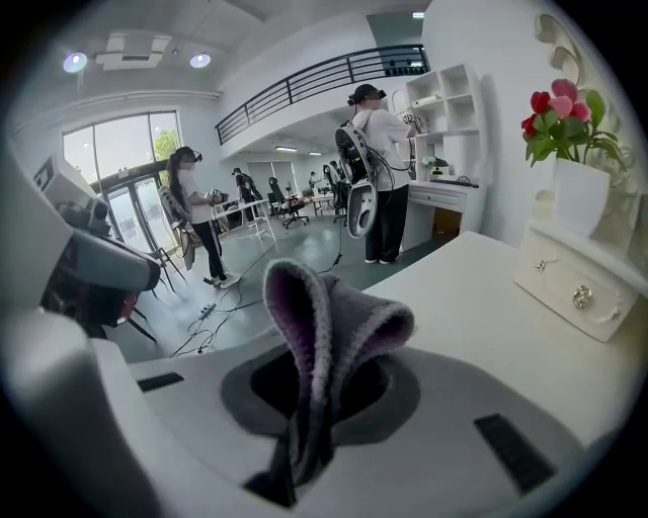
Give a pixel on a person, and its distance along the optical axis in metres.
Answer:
(390, 147), 0.991 metres

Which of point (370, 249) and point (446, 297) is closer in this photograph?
point (446, 297)

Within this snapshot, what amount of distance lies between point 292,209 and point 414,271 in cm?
307.4

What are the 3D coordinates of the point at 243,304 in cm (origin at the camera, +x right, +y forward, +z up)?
(-77.8, 135.9, -46.9)

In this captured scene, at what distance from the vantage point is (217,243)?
5.321 feet

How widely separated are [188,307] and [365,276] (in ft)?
6.559

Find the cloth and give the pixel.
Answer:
(325,310)

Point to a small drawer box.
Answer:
[577,283]

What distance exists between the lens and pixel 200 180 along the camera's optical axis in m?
3.406

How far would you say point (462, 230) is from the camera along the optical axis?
0.956 metres

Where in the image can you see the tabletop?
(476,294)

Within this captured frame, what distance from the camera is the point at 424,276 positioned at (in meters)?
0.180

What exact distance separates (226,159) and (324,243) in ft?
14.250

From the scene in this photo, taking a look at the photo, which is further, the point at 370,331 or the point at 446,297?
the point at 446,297

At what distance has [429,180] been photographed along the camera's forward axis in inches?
56.68

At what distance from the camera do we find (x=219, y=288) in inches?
64.68

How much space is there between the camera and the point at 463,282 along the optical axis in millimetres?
152

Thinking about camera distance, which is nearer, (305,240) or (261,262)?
(261,262)

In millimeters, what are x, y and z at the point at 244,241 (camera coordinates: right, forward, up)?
(-1681, 3048, 320)

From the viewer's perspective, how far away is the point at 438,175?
4.768 feet

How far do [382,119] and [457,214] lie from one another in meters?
1.712
